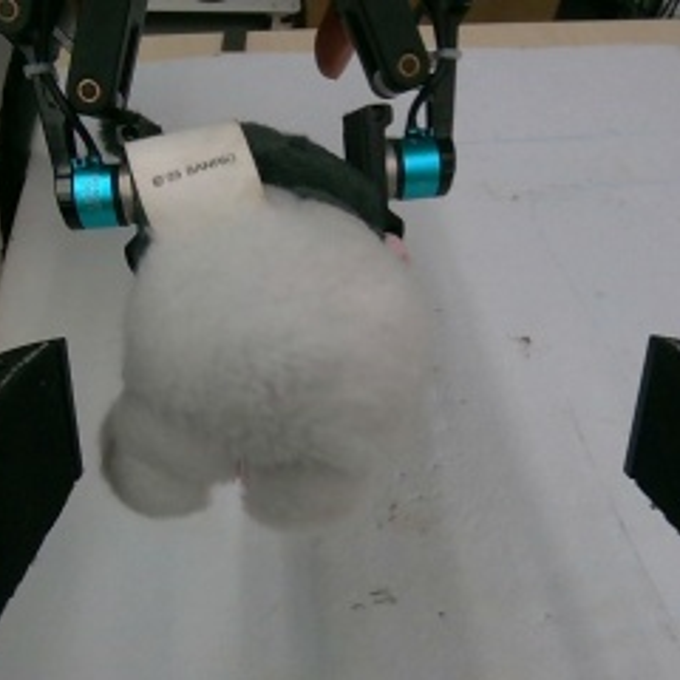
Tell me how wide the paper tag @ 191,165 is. 1.7 centimetres
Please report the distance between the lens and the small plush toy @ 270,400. 8.2 centimetres
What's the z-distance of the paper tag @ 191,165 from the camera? 8.9 centimetres
